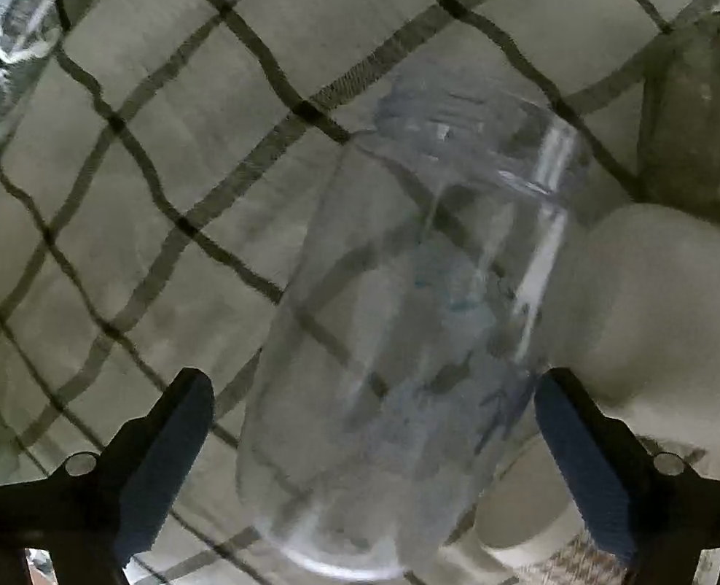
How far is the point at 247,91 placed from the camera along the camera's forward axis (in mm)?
140

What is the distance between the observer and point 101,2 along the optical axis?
129mm

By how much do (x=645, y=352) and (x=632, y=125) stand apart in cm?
8.6

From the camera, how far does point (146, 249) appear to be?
6.18 inches

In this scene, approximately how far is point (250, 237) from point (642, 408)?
0.440 ft

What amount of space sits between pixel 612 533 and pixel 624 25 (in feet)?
0.53

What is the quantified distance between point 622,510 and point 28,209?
228 mm

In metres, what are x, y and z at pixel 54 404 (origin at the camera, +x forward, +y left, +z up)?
(0.179, 0.150, -0.058)

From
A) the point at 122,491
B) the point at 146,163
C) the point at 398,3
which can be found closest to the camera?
the point at 122,491

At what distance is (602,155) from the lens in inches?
5.30

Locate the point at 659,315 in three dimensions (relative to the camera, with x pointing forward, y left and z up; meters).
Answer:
(0.091, -0.072, -0.007)

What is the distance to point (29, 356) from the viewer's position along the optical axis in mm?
175

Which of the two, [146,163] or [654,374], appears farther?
[146,163]

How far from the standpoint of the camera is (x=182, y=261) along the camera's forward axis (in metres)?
0.16

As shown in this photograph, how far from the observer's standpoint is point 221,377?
16.6 centimetres

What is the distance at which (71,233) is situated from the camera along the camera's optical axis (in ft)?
0.52

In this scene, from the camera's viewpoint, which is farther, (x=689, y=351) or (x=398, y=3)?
(x=398, y=3)
